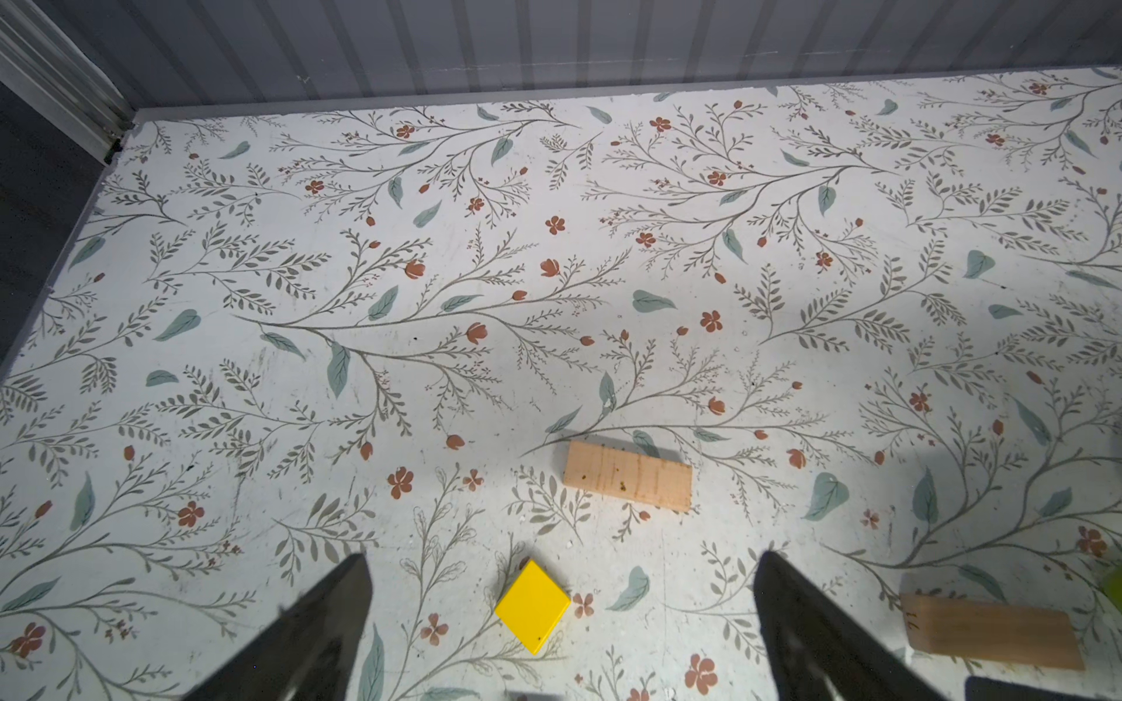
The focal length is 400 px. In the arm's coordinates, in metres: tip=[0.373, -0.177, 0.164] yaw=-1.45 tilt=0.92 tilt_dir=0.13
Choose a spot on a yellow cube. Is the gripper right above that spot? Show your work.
Yellow cube: at (532, 609)
Spot straight below the gripper: (562, 567)
Gap right in the picture ~ -0.016 m
Gap up in the picture ~ -0.018 m
Picture right, in the arm's axes = (cos(yaw), sin(yaw)) = (cos(-1.45), sin(-1.45)) = (0.121, -0.993)
Picture up, in the arm's axes = (-sin(yaw), cos(yaw)) = (0.993, 0.121)
Move = gap right * picture right + gap up * picture up = -0.016 * (0.121, -0.993) + (-0.018) * (0.993, 0.121) = (-0.020, 0.014) m
New position = tip + move = (0.373, -0.177) + (-0.020, 0.014) = (0.353, -0.163) m
Length of the move = sqrt((-0.020)**2 + 0.014**2) = 0.024 m
Lined up (within 0.02 m)? 0.024 >= 0.02, so no
